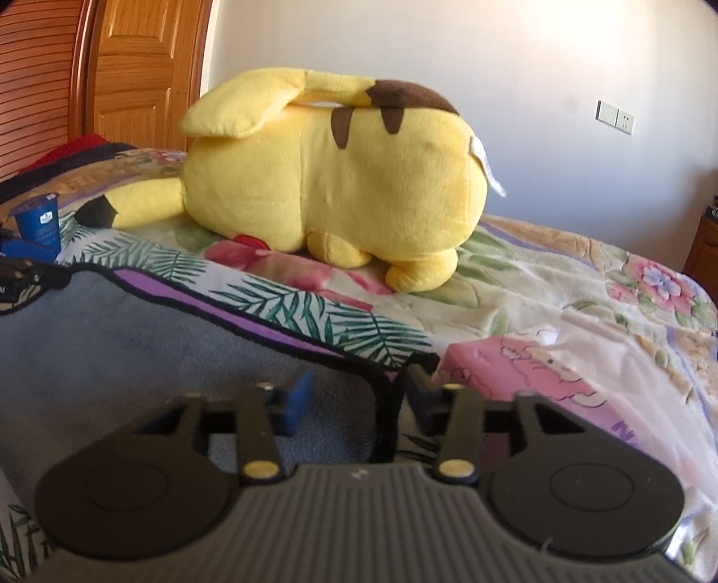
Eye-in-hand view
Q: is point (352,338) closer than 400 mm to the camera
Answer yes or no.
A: yes
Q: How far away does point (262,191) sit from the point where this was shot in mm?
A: 335 mm
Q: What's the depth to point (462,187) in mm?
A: 300 mm
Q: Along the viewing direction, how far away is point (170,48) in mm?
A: 1054 mm
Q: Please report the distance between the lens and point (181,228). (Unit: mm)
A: 364 mm
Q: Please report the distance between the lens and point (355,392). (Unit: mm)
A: 173 mm
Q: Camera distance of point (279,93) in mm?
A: 317 mm
